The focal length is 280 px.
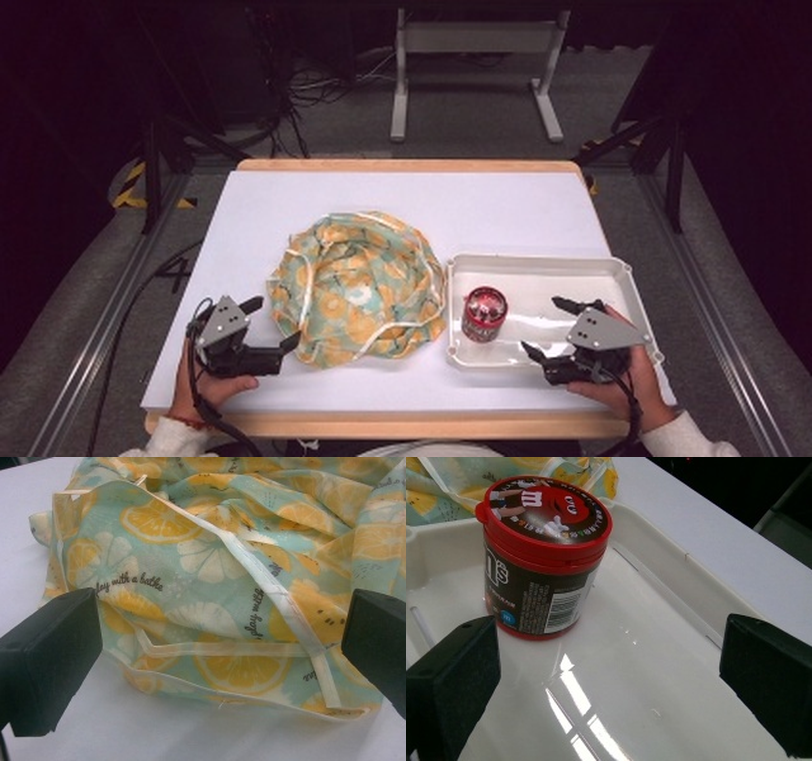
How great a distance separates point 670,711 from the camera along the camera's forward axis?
0.570ft

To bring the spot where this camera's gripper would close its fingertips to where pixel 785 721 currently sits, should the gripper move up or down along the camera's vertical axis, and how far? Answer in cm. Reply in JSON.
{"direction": "down", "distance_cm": 2.2}

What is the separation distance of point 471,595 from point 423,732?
134 millimetres

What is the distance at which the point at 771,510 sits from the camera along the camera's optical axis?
150.6 cm

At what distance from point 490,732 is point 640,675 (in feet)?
0.314

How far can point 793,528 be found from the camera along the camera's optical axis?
1476 millimetres

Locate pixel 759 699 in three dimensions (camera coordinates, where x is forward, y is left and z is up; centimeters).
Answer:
(8.1, -4.2, -2.5)

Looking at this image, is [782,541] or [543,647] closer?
[543,647]

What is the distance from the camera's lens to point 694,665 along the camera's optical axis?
0.675ft

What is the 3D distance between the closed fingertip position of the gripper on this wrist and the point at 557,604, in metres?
0.044

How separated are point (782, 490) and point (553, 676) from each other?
1704 millimetres

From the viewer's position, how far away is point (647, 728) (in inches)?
6.32

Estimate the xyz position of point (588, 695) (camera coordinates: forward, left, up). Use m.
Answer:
(0.160, 0.012, -0.051)

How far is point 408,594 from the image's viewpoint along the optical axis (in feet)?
0.528

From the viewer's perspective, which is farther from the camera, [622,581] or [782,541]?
[782,541]

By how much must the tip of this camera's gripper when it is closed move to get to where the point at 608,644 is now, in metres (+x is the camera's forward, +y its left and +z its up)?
(0.078, 0.000, -0.018)

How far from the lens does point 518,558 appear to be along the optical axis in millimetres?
122

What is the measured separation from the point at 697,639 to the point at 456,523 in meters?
0.192

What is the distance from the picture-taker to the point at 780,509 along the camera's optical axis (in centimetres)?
151.3

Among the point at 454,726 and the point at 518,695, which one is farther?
the point at 518,695

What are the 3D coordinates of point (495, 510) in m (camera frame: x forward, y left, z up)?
(0.120, 0.051, 0.044)

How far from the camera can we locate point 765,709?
7.8 cm

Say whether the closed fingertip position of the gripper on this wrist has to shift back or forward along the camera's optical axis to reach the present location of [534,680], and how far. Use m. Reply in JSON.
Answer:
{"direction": "forward", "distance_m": 0.042}

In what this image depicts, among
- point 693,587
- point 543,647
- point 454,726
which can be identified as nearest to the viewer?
point 454,726

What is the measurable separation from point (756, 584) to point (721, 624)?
0.125m

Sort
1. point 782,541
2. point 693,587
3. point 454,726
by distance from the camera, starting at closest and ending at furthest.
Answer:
point 454,726
point 693,587
point 782,541

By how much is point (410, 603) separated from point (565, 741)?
123mm
